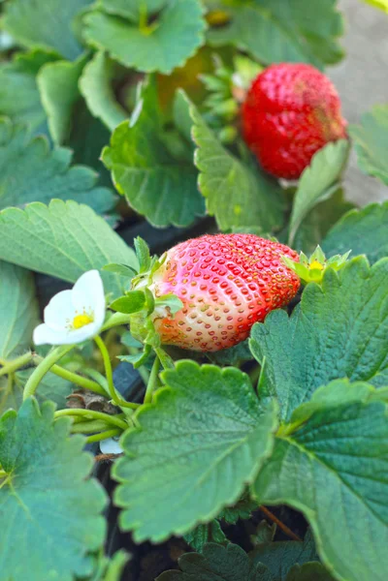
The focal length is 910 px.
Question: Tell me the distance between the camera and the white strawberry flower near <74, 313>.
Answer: 0.245 m

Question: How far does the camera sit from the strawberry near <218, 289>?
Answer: 0.250 m

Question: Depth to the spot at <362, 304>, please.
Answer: 0.241 m

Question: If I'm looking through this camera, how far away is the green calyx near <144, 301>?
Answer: 0.242 m

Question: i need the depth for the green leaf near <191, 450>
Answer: 0.220 m

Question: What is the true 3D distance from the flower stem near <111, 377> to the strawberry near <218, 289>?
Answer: 0.038 m

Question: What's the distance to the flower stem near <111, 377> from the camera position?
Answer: 0.244 m

